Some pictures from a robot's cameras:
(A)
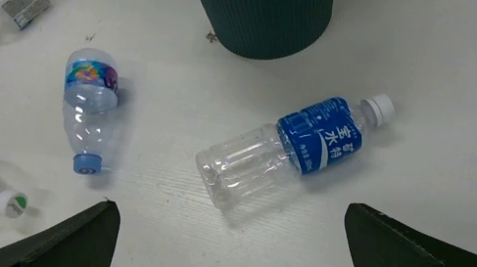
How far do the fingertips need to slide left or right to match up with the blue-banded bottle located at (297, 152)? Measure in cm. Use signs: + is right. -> 6.4
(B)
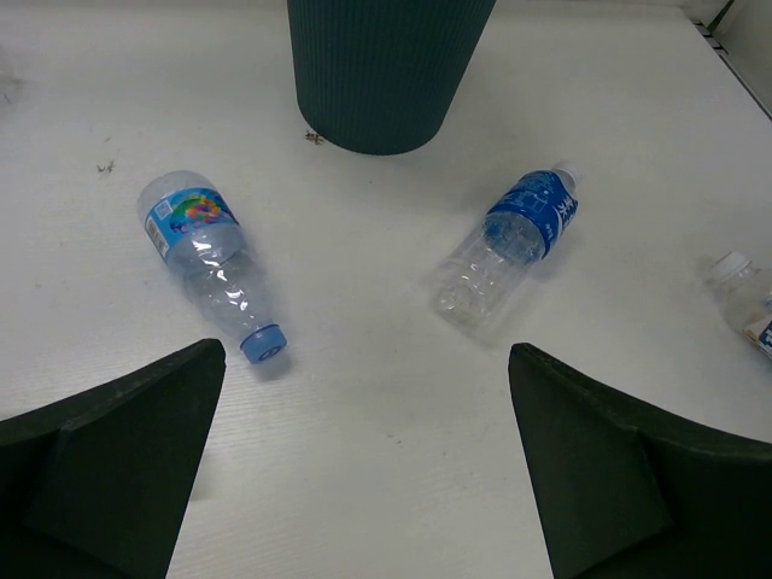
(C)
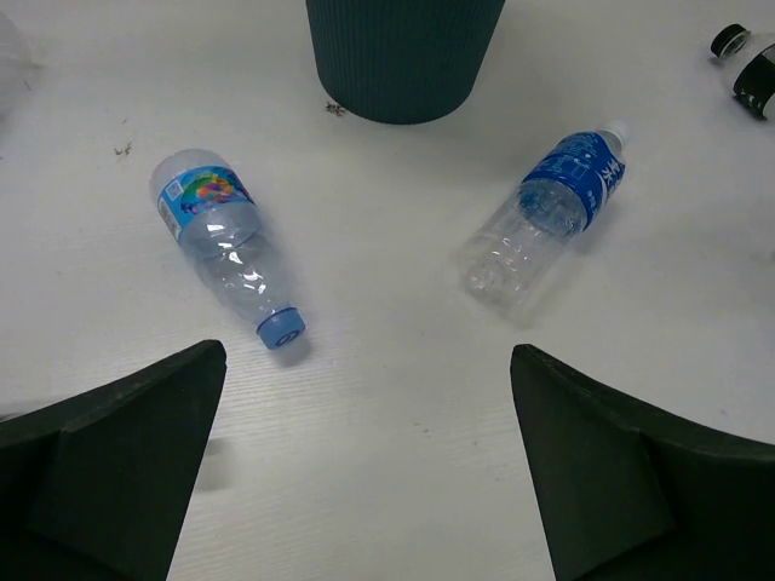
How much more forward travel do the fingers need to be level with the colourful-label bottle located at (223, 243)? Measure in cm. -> 15.9
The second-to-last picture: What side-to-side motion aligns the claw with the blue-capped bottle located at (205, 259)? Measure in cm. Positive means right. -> -12.5
